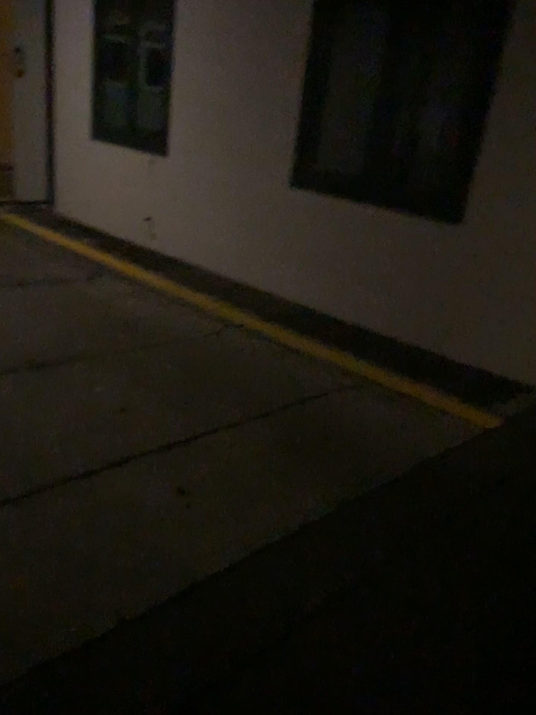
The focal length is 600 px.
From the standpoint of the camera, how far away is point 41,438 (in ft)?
8.52

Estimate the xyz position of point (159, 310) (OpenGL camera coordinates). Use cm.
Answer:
(-83, 30, -458)

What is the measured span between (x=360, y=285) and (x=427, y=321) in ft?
1.97

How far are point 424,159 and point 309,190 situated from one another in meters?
1.06

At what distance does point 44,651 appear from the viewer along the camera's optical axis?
5.07 ft

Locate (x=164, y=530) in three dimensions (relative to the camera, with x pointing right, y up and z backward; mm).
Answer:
(-351, -621, -2051)

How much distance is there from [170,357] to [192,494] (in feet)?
4.99

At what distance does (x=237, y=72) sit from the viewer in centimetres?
486

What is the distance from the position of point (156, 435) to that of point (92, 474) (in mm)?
420

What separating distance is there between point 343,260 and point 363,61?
54.1 inches

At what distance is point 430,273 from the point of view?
4.04 m

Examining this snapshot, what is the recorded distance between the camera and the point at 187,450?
8.57 ft

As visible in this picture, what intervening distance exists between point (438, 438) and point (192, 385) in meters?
1.33

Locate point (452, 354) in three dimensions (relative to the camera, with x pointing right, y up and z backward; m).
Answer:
(1.24, -0.03, -4.02)

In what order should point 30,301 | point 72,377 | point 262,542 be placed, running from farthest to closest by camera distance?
point 30,301, point 72,377, point 262,542

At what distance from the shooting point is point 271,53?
4664mm

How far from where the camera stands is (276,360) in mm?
3801

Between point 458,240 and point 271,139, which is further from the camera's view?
point 271,139

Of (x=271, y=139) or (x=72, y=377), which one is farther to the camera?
(x=271, y=139)

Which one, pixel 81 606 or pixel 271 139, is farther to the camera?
pixel 271 139

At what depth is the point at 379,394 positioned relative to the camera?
343 cm

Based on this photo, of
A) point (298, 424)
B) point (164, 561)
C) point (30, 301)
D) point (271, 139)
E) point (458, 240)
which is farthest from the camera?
point (271, 139)

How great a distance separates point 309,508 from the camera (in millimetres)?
2279
